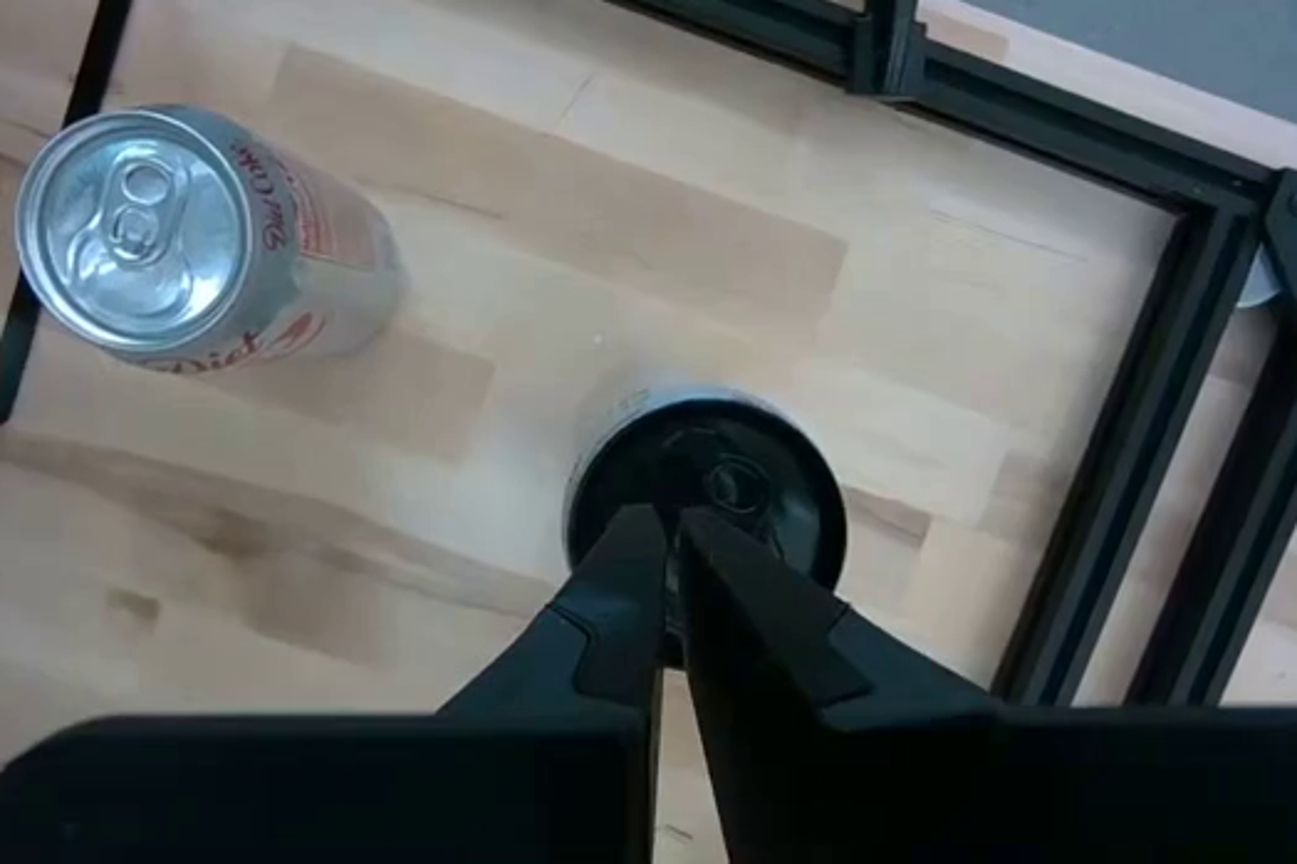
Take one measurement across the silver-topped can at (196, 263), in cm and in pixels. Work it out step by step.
Real size ≈ 6.1 cm
Endpoints: (141, 364), (264, 144)
Size in the image = sqrt((264 - 141)^2 + (364 - 144)^2) = 252 px
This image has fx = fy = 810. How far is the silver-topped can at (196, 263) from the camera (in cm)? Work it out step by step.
Distance = focal length * real size / size in the image = 810 * 6.1 / 252 = 19.6 cm
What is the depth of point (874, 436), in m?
0.311
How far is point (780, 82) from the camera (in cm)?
29.9
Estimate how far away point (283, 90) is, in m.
0.299
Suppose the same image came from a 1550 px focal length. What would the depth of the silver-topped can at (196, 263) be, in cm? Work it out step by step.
Distance = focal length * real size / size in the image = 1550 * 6.1 / 252 = 37.5 cm
